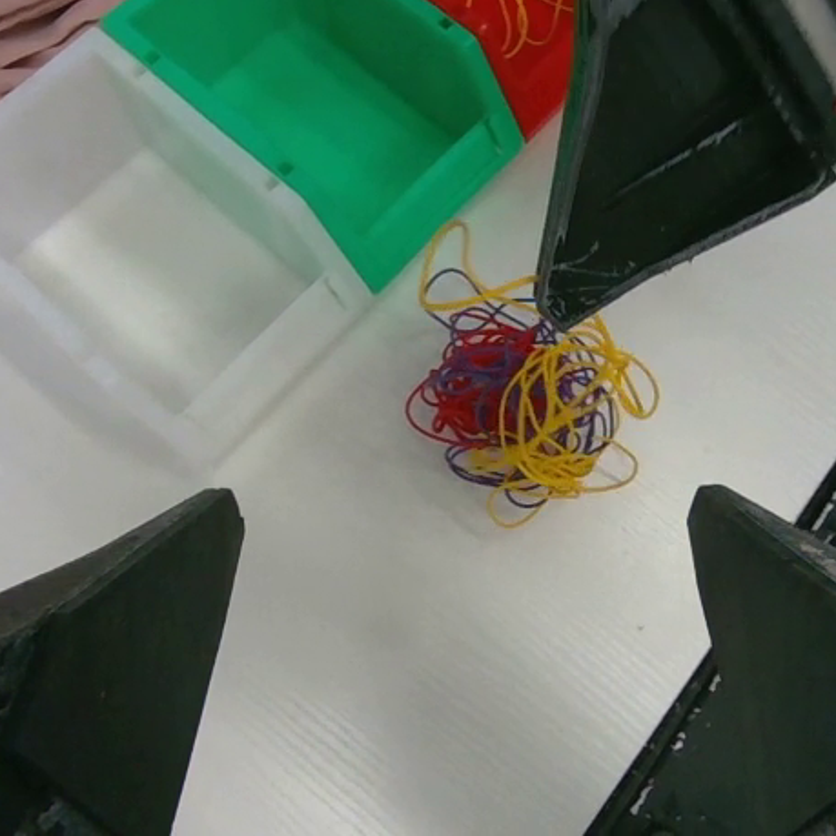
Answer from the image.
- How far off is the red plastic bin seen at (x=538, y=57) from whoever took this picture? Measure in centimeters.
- 41.6 centimeters
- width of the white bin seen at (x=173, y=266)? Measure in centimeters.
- 11.8 centimeters
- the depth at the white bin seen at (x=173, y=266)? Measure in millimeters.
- 427 millimeters
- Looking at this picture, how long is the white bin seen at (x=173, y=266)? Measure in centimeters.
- 18.5 centimeters
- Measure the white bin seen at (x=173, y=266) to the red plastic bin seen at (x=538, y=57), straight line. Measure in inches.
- 8.9 inches
